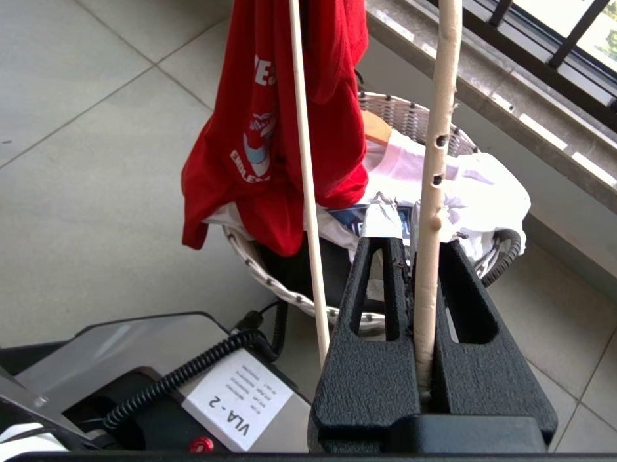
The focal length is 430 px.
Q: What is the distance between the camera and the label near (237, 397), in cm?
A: 53.8
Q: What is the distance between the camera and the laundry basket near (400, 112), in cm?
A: 66.1
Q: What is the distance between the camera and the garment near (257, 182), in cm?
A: 50.5
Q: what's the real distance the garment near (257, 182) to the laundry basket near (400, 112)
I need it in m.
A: 0.270
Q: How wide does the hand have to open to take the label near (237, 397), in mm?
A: 102
